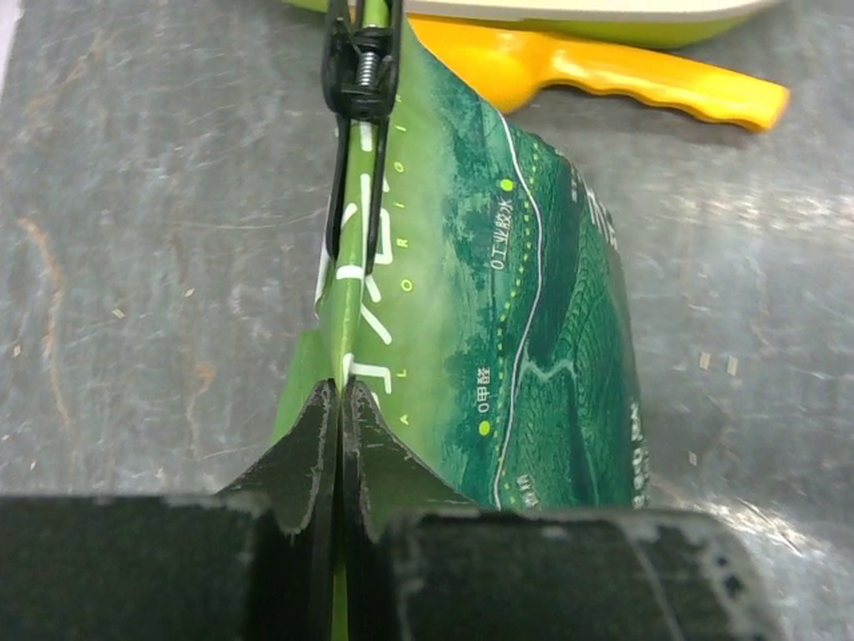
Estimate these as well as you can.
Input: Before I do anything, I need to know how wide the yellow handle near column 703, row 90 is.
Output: 2.4 centimeters.
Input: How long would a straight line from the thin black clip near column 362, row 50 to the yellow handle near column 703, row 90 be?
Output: 22.1 centimeters.
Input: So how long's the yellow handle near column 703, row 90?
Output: 11.5 centimeters.
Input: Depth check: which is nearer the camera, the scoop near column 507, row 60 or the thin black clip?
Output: The thin black clip.
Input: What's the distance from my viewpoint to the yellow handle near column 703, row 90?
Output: 28.6 centimeters.
